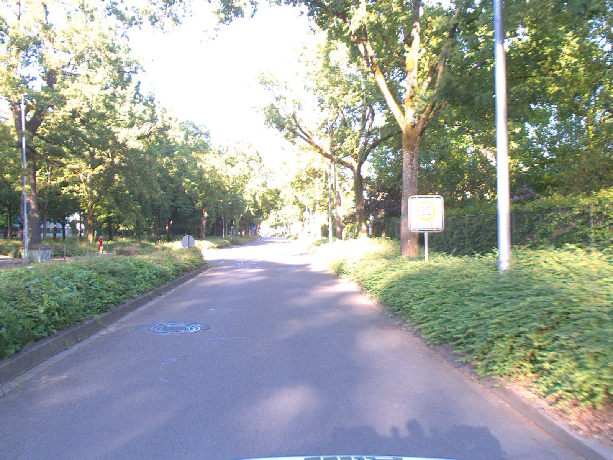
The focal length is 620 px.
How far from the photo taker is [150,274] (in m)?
14.6

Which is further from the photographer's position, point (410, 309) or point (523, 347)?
point (410, 309)

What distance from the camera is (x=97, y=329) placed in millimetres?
9357

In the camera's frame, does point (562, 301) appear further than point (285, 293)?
No

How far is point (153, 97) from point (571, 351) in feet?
132

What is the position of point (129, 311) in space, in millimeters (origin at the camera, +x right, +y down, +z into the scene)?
(-3253, 1427, 11479)

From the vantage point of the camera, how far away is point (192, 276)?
2032cm

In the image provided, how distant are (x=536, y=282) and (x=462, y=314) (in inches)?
44.8

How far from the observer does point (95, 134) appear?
4252 cm

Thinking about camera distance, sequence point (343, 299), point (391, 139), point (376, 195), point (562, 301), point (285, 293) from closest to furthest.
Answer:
point (562, 301)
point (343, 299)
point (285, 293)
point (391, 139)
point (376, 195)

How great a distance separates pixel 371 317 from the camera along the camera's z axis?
450 inches

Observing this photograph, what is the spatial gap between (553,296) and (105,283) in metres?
8.00

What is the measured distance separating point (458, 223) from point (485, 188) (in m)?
6.12

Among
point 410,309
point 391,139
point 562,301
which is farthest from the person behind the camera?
point 391,139

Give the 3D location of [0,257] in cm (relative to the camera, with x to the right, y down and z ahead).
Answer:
(-1926, 166, 3940)

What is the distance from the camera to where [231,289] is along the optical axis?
55.7ft

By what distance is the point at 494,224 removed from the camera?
72.0ft

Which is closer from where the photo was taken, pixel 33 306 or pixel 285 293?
pixel 33 306

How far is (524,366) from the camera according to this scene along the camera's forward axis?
5935 millimetres

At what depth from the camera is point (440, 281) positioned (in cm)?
873

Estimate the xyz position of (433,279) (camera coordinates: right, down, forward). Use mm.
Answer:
(1895, 699, 9208)

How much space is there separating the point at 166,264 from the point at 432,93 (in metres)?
8.86

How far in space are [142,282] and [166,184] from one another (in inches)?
2032
